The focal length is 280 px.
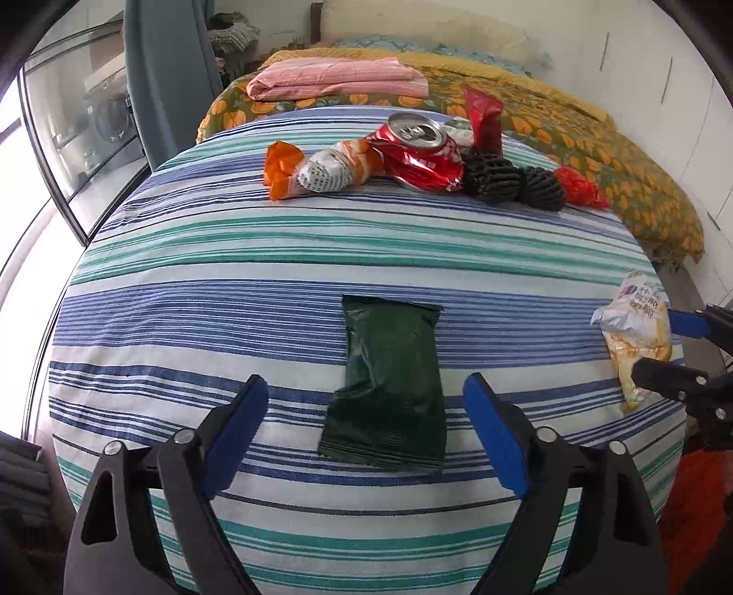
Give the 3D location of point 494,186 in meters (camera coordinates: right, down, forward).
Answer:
(0.110, -0.103, 0.207)

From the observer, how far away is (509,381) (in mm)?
135

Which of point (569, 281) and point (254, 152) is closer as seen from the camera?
point (569, 281)

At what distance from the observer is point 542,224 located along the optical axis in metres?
0.22

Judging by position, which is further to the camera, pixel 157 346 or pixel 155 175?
pixel 155 175

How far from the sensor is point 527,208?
237 mm

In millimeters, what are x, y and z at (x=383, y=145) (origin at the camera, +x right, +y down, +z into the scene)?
(15, -138, 213)

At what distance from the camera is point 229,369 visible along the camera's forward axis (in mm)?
134

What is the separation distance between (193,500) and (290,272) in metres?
0.15

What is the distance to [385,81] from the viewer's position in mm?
405

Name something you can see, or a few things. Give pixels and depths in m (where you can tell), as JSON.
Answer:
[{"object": "bed", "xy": [595, 151]}, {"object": "flat dark green foil packet", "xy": [388, 381], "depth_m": 0.118}, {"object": "striped bench", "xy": [276, 283], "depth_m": 0.170}]

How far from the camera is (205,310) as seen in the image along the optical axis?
15.4 centimetres

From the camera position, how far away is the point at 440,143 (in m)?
0.20

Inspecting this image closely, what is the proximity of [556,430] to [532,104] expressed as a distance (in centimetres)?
97.3

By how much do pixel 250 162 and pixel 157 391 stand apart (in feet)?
0.84

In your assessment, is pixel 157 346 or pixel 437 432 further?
pixel 157 346

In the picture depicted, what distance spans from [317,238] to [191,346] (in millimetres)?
111

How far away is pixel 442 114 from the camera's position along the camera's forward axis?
41.2 centimetres
